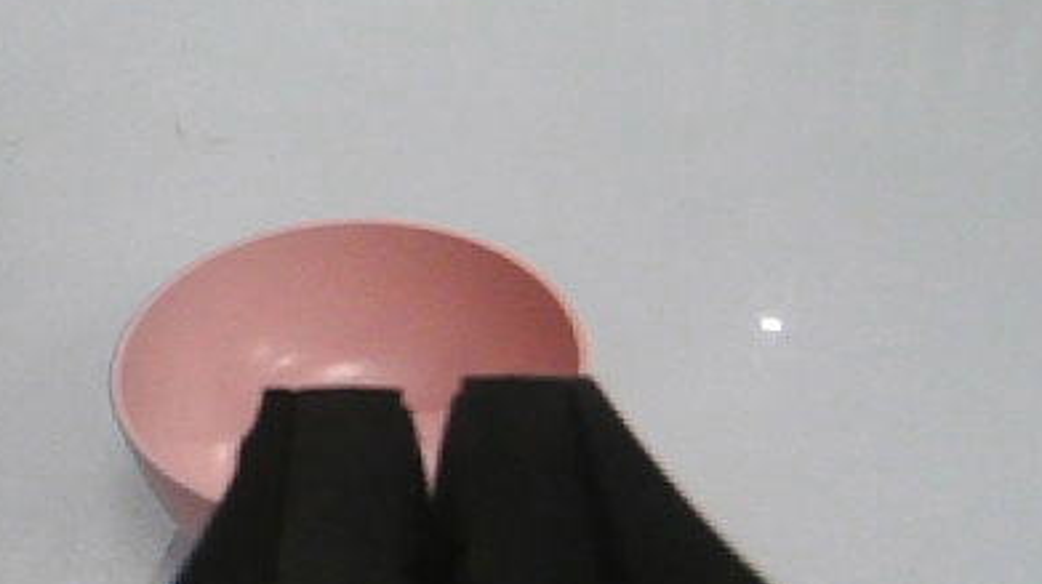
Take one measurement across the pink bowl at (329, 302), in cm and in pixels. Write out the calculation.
True size ≈ 13.7 cm
Edge pixels: (115, 409), (563, 300)
Apparent size = √((563 − 115)² + (409 − 300)²) = 461 px
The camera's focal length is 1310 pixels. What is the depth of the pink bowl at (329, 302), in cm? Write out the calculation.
Distance = focal length × true size ÷ apparent size = 1310 × 13.7 ÷ 461 = 38.9 cm
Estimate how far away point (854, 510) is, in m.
0.40
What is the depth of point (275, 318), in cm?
41.1
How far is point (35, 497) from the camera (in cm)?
40.6
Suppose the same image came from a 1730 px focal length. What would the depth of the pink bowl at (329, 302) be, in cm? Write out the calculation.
Distance = focal length × true size ÷ apparent size = 1730 × 13.7 ÷ 461 = 51.4 cm
